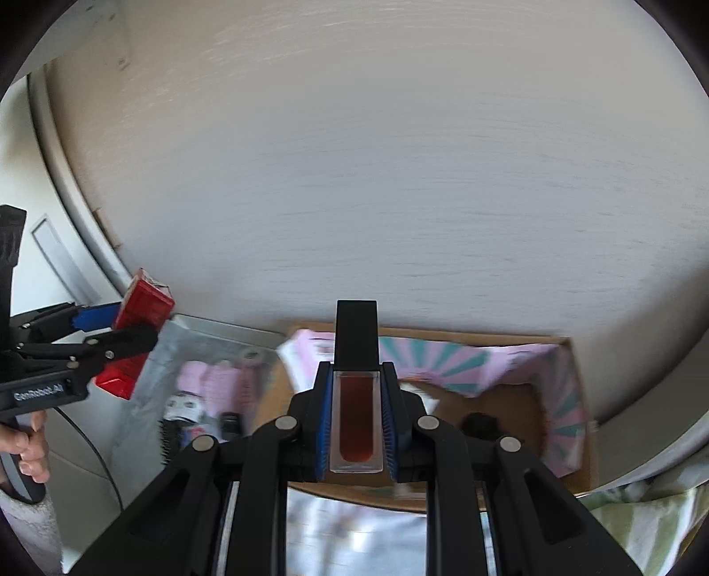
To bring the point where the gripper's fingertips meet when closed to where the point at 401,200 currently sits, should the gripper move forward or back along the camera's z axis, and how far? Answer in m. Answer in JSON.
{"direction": "forward", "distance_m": 0.059}

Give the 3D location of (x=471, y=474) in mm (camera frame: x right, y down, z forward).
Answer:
(29, 44, 51)

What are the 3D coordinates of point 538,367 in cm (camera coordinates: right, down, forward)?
(21.0, 8.0, 24.8)

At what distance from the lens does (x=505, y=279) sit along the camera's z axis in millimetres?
213

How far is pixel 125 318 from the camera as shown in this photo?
13.7cm

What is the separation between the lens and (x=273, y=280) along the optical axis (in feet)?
0.936

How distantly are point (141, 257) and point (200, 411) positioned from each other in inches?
9.73

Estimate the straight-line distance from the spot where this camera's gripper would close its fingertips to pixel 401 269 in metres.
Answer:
0.128

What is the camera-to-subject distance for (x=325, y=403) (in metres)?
0.087

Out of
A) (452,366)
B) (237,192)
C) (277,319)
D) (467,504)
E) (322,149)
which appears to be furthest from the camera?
(277,319)

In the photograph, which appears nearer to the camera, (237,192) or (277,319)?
(237,192)

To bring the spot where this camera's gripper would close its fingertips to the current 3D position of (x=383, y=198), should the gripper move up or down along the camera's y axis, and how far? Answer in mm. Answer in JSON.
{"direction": "up", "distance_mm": 108}

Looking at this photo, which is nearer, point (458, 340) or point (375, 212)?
point (375, 212)

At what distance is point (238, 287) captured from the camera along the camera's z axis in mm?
312

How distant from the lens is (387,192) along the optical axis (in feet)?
0.610

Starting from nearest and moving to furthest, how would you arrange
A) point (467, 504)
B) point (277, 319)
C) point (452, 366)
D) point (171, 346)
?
1. point (467, 504)
2. point (452, 366)
3. point (277, 319)
4. point (171, 346)

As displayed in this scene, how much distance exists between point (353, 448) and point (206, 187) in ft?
0.786

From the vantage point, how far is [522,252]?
190 millimetres

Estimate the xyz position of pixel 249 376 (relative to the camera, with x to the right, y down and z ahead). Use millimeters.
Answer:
(-144, 112, 349)

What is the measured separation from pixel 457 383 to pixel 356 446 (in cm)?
22.4

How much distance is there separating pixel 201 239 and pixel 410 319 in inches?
9.57

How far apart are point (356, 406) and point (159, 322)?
0.506 feet

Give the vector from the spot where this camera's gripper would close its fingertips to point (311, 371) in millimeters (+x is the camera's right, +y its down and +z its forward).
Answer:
(-47, 47, 166)

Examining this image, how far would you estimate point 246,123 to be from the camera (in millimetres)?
161

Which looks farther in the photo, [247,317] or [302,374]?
[247,317]

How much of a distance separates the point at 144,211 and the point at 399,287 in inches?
12.38

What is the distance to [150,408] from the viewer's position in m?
0.333
